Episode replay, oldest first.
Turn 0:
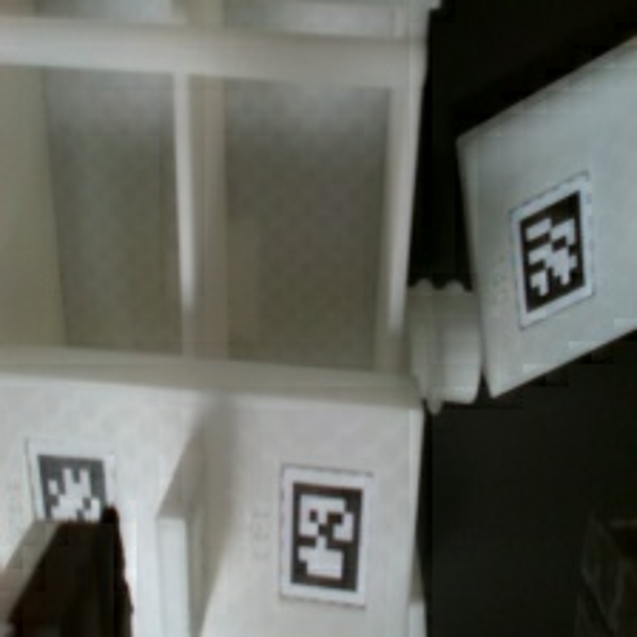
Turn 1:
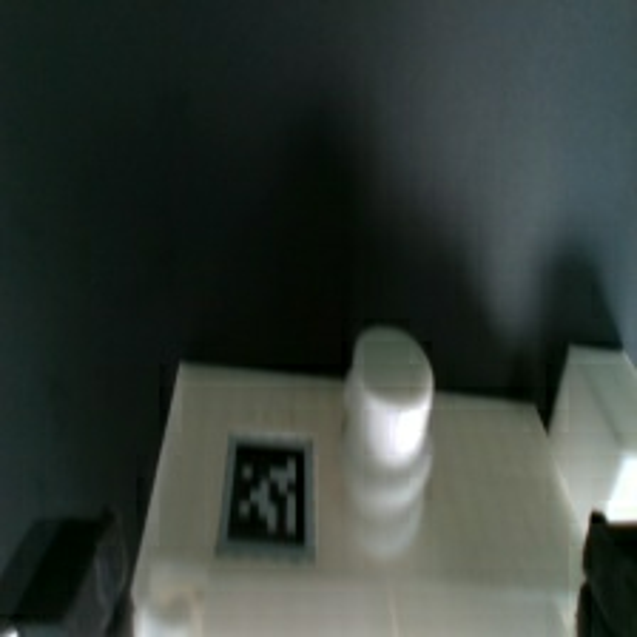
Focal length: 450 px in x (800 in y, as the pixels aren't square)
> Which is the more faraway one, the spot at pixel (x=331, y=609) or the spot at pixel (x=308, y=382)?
spot at pixel (x=308, y=382)
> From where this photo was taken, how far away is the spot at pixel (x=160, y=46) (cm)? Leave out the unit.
11.6
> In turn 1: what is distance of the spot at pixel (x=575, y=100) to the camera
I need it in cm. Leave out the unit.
12.5
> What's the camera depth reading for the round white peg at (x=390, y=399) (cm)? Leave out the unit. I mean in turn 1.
10.6
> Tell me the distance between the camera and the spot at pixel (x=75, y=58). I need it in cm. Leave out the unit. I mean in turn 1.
11.6
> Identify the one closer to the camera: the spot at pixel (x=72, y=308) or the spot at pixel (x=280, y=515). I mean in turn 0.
spot at pixel (x=280, y=515)
